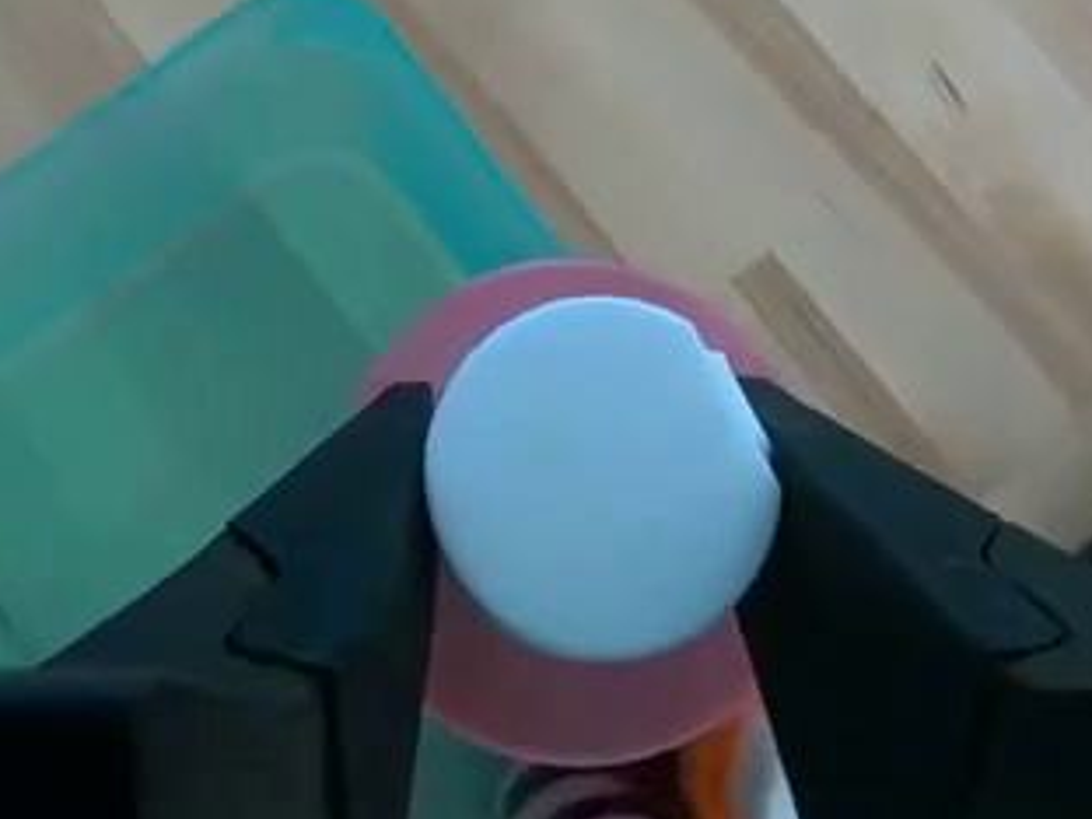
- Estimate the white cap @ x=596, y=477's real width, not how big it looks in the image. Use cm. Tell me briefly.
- Roughly 2.6 centimeters.
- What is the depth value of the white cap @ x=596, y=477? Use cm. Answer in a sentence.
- It's about 8.8 centimeters away.
